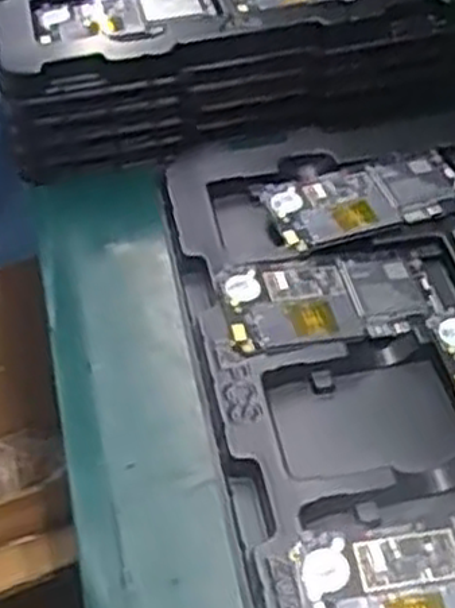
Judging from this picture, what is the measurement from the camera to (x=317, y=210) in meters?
0.583

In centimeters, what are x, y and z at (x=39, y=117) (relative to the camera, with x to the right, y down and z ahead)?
(-12.4, -12.3, 61.8)

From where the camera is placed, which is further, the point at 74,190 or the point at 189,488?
the point at 74,190

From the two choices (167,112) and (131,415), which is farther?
(167,112)

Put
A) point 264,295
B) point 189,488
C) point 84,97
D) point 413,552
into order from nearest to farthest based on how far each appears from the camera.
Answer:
point 413,552
point 189,488
point 264,295
point 84,97

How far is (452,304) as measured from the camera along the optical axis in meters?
0.524

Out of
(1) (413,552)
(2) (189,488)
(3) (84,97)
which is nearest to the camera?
(1) (413,552)

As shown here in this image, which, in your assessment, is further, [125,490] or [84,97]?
[84,97]

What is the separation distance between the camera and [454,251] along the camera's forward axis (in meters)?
0.556

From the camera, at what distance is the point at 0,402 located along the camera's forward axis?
1269 mm

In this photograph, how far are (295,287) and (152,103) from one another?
178 mm

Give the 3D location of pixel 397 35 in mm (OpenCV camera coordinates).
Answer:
(120, -190, 649)

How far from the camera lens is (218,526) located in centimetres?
45.1

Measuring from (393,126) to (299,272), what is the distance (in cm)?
16.8

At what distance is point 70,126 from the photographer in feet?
2.046

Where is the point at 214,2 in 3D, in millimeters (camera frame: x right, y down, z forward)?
(-9, -222, 681)

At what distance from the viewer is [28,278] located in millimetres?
1152

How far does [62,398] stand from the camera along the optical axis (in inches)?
20.72

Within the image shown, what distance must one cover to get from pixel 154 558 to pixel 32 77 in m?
0.322

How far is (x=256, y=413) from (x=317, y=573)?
0.315 feet

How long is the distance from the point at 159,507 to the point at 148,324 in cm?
11.8

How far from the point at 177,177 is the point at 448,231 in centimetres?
18.2

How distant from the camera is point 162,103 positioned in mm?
625
